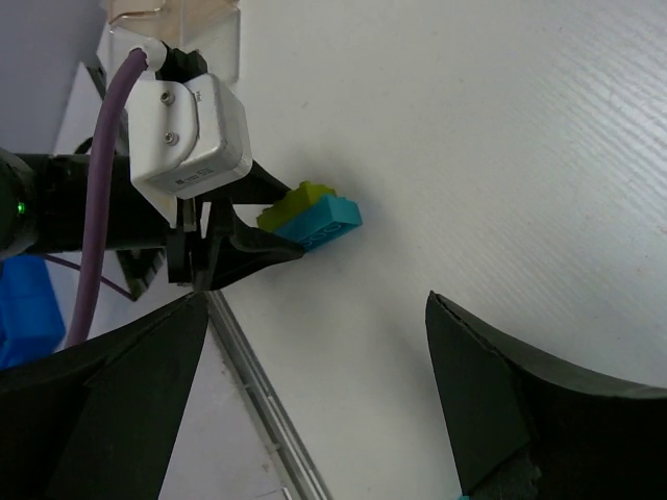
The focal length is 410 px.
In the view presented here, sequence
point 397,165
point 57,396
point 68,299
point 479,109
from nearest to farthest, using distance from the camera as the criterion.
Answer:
point 57,396
point 479,109
point 397,165
point 68,299

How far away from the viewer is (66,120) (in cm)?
71.5

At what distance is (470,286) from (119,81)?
0.709 feet

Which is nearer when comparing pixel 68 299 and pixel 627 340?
pixel 627 340

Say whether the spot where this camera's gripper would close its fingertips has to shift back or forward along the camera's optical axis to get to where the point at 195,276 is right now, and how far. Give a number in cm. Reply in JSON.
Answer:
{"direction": "forward", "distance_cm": 11.2}

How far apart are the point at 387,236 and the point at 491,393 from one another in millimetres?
212

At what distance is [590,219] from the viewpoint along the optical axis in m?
0.22

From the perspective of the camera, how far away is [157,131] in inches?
6.58

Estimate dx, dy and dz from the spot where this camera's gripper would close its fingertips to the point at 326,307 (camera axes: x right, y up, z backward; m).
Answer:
(0.000, -0.026, -0.185)

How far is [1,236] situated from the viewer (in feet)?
0.54

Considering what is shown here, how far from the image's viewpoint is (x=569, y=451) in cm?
6.1

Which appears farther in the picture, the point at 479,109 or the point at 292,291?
the point at 292,291

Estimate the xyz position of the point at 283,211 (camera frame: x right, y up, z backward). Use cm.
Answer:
(-3.9, 3.5, -32.0)

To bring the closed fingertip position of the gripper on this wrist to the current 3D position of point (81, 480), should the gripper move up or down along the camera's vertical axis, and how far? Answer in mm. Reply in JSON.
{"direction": "down", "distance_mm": 26}

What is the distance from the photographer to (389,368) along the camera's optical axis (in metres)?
0.30

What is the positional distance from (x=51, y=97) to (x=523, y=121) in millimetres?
768

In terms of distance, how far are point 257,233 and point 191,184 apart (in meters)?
0.09

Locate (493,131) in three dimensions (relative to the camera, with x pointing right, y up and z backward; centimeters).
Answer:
(9.7, 7.6, -24.8)

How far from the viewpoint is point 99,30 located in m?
0.65

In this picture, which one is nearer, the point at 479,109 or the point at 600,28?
the point at 600,28

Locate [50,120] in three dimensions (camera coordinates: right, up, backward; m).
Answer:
(-0.501, 0.240, -0.714)

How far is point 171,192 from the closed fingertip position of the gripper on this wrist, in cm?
8.8

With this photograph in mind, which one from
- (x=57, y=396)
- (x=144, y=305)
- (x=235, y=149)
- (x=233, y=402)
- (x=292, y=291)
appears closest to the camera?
(x=57, y=396)

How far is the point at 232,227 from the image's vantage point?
216 millimetres

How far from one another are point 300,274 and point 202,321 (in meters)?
0.21

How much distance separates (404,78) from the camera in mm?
287

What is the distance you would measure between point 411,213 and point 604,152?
117mm
